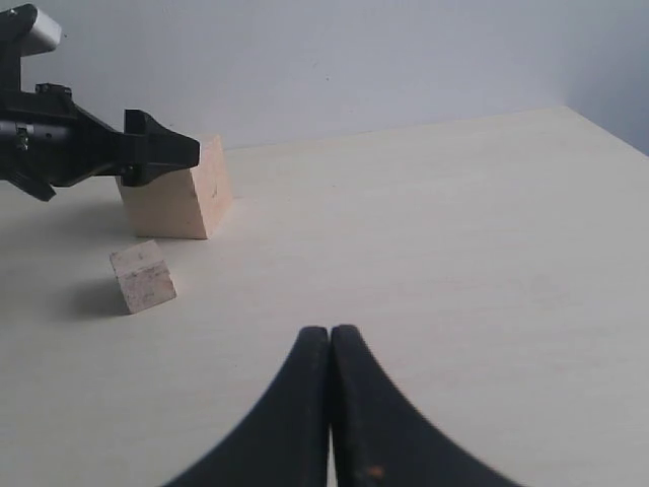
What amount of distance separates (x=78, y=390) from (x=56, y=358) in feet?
0.14

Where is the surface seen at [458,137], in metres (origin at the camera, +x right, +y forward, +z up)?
(0.175, 0.645, 0.111)

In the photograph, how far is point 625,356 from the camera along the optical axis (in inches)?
13.14

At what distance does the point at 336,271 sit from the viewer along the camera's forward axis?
1.419ft

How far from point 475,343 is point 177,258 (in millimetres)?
274

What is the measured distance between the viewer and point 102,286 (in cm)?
44.0

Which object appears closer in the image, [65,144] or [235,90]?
[65,144]

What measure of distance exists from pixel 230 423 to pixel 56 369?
14.4 centimetres

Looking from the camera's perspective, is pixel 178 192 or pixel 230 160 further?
pixel 230 160

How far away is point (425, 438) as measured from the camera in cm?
7.2

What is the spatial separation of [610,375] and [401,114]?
1.437 ft

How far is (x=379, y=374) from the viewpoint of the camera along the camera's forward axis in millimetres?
93

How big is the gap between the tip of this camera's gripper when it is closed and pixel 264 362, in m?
0.24

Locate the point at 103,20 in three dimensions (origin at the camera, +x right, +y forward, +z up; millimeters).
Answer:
(-247, 570, 229)

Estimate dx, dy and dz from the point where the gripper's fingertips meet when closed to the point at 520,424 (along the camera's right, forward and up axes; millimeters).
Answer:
(115, 178, -85)

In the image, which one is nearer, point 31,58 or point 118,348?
point 118,348

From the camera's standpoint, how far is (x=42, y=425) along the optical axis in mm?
323

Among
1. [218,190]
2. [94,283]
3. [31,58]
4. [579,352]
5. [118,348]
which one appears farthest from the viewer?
[31,58]

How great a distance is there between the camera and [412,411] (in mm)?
80

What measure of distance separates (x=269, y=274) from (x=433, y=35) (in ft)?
1.26

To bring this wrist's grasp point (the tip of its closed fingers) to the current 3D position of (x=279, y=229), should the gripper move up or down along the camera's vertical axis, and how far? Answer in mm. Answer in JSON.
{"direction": "up", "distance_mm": 28}

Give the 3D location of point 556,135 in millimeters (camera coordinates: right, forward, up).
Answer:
(290, 627, 110)

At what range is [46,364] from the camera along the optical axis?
367 mm

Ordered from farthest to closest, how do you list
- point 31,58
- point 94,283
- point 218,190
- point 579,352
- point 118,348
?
point 31,58 > point 218,190 > point 94,283 > point 118,348 > point 579,352

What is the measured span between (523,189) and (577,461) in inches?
12.03

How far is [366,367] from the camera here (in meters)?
0.09

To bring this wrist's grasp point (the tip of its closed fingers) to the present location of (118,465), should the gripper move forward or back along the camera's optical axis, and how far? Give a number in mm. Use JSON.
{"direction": "forward", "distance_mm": 176}
